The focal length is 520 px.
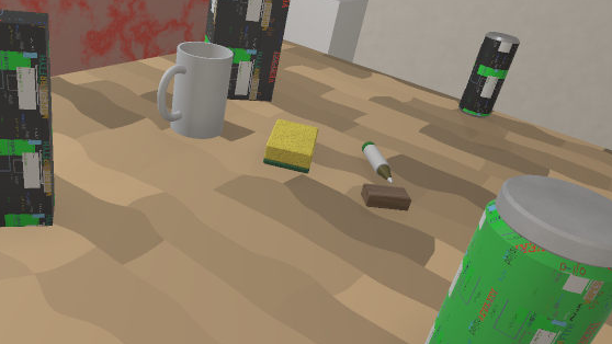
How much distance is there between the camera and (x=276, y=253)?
0.471 metres

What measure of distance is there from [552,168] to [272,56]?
16.86 inches

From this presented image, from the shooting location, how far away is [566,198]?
0.337 metres

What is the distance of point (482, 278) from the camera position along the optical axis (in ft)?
1.096

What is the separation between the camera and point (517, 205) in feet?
1.038

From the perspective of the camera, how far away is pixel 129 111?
0.672m

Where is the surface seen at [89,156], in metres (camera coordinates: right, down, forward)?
(-0.240, -0.018, 0.549)

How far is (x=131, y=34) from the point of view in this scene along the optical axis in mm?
1055

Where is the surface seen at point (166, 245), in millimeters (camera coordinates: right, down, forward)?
(-124, 65, 445)

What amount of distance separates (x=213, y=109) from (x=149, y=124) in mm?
90

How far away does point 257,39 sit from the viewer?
0.747 meters

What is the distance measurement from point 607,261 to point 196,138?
18.14 inches

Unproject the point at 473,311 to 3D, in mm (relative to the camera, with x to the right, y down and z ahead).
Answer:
(102, 87, 341)

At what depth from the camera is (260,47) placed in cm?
75.5

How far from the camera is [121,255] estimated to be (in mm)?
420
